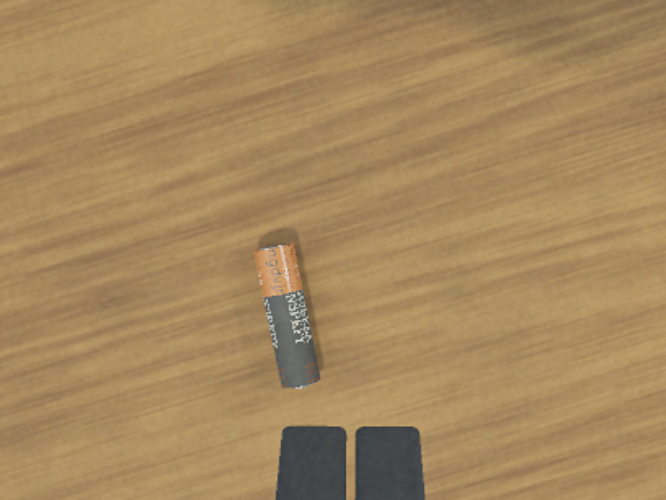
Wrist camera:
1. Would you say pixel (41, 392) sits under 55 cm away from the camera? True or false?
True.
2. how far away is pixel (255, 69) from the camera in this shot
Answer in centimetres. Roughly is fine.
The depth is 36 cm.
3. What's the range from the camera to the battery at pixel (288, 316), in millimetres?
I'd say 351 mm.
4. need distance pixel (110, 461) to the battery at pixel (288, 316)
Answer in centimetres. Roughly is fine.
approx 9 cm
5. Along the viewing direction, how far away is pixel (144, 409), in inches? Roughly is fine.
Its depth is about 14 in.
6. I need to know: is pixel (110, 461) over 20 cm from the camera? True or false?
True.
